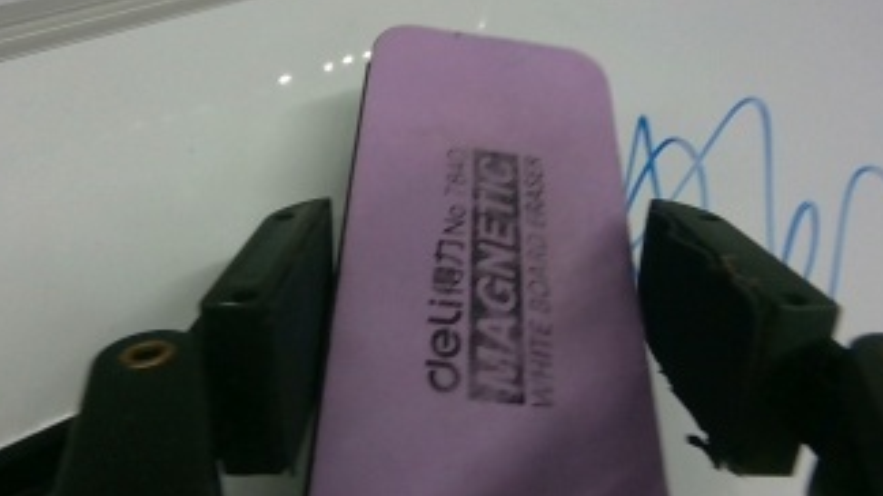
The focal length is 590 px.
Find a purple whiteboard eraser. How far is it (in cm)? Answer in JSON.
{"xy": [486, 451], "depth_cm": 7.5}
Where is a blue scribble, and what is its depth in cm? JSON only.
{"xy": [644, 175], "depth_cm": 15.2}
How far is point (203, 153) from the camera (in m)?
0.14
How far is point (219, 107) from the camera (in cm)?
14.2
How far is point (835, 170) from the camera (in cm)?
16.4
